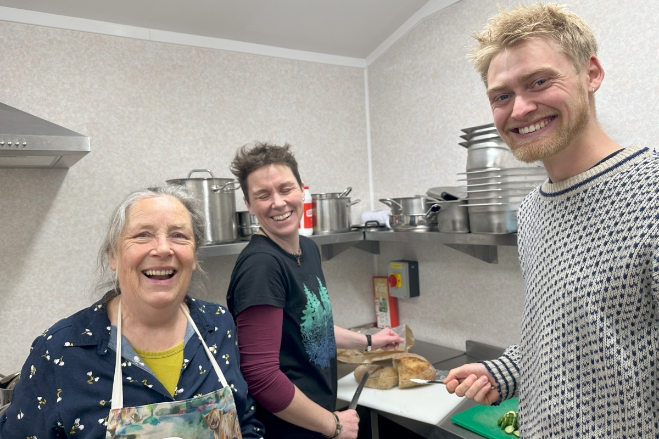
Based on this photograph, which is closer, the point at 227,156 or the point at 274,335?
the point at 274,335

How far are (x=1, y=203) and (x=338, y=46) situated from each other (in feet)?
5.27

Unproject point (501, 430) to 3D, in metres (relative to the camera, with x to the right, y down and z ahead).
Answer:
(0.52, 0.64, 1.37)

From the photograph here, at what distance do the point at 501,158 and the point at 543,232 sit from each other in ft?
1.99

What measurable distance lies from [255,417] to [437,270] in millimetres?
1206

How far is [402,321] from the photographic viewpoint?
94.1 inches

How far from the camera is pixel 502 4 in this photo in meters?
1.79

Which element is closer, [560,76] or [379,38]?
[560,76]

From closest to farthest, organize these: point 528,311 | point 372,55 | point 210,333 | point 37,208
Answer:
1. point 528,311
2. point 210,333
3. point 37,208
4. point 372,55

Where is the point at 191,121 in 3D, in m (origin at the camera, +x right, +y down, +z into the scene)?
(-0.60, -0.43, 1.98)

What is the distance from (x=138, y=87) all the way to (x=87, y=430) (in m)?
1.40

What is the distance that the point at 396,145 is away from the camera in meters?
2.34

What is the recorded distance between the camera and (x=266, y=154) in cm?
133

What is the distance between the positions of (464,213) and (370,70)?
46.4 inches

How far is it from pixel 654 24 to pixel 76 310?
2205 millimetres

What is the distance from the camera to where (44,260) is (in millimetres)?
1676

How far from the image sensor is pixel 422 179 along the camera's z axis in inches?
87.0

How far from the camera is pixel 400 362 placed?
172cm

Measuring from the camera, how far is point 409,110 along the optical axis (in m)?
2.25

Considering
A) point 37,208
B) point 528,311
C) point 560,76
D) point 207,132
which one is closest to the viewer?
point 560,76

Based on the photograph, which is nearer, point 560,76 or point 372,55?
point 560,76

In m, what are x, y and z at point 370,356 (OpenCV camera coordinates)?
(0.16, 0.54, 1.79)

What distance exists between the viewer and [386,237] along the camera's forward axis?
6.60 feet
